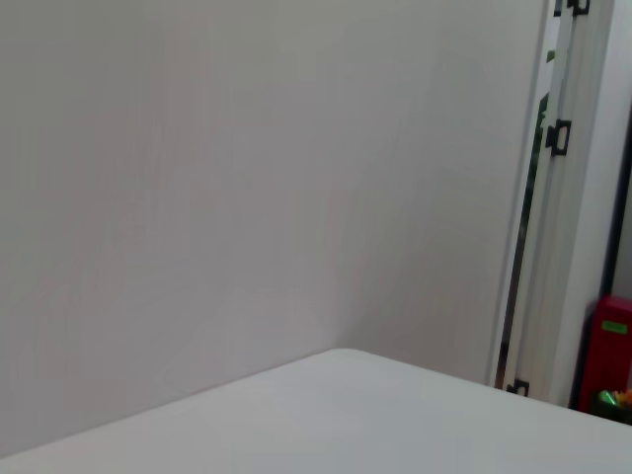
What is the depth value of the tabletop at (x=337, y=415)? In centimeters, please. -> 53.9 centimetres
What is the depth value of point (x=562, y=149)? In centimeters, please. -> 212.0 centimetres
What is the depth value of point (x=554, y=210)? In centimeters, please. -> 212.8 centimetres
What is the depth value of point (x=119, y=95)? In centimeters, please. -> 44.2 centimetres
